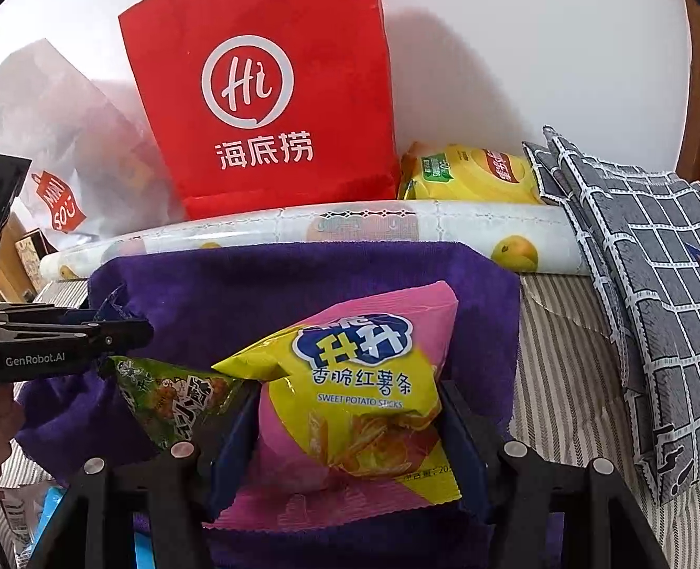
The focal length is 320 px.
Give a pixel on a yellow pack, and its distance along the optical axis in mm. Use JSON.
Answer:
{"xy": [469, 175], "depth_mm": 275}

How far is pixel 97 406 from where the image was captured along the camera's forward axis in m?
0.175

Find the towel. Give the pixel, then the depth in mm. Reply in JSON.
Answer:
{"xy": [249, 296], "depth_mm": 243}

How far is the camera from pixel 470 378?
0.153m

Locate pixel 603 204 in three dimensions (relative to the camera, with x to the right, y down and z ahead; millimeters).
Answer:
(177, -59, 170)

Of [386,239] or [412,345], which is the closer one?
[412,345]

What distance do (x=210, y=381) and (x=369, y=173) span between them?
0.646 ft

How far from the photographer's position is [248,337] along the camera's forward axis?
0.215 meters

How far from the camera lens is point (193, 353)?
21.0cm

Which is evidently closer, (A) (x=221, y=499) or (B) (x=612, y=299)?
(A) (x=221, y=499)

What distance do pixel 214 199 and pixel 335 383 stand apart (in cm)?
27.6

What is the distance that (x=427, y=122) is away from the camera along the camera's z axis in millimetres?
338

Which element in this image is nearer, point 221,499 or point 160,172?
point 221,499

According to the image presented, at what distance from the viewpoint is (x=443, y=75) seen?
0.973 ft

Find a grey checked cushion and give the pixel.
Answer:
(668,280)

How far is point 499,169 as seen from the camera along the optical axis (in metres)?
0.284

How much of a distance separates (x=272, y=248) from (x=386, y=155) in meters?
0.117

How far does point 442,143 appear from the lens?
1.151ft

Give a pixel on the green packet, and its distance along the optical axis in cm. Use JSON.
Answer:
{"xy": [170, 400], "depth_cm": 14.4}

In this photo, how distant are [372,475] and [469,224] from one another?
192mm

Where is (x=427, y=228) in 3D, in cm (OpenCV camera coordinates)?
(5.6, -4.1, 22.8)
